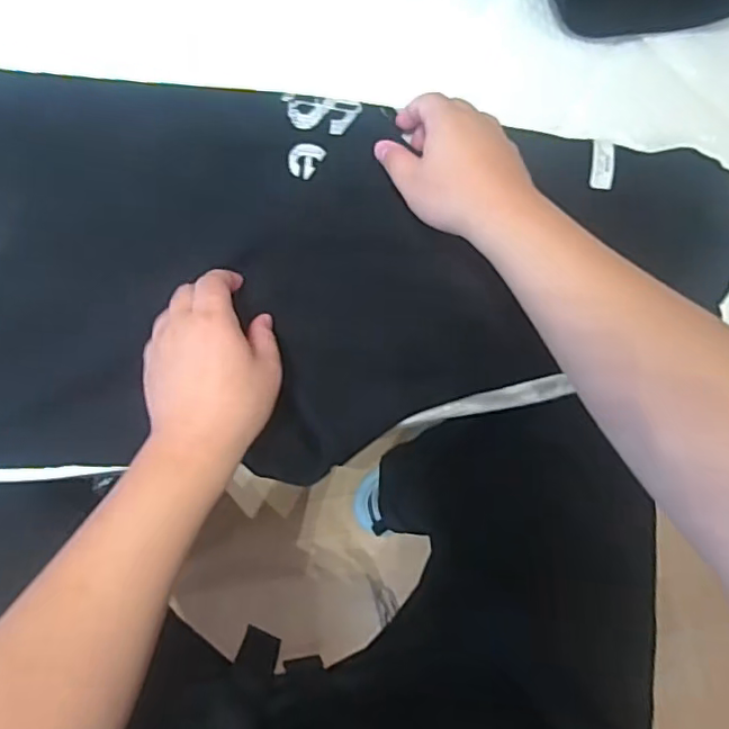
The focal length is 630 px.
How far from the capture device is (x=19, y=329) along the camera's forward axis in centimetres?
43.9

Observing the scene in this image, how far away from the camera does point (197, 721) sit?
1.453 feet

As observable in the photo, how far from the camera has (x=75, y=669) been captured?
29.7 centimetres

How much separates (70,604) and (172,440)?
97mm

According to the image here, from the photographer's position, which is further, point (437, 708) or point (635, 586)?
point (635, 586)

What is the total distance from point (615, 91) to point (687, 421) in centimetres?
34.3

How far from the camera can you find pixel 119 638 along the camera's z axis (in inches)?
12.60

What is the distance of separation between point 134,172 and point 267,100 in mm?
115

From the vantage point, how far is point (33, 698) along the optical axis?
278 millimetres

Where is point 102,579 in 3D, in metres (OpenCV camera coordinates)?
(-0.135, 0.107, 0.324)

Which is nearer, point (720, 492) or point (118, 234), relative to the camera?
point (720, 492)

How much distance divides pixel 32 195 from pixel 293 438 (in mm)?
266

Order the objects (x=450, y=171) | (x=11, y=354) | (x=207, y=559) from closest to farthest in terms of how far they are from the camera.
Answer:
(x=450, y=171) → (x=11, y=354) → (x=207, y=559)

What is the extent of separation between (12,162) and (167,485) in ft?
0.884

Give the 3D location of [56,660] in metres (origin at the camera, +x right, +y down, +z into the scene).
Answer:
(-0.140, 0.131, 0.290)

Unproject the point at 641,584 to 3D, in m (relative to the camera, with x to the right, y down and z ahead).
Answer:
(0.212, 0.165, 0.537)

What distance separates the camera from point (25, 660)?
0.941 ft

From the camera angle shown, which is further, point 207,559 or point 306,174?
point 207,559

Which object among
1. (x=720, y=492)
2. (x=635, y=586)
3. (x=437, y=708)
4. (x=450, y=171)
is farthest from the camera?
(x=635, y=586)

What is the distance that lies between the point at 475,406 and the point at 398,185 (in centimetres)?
19.3

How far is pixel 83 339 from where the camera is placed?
0.456 m

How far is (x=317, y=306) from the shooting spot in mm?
480

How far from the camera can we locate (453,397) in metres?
0.501
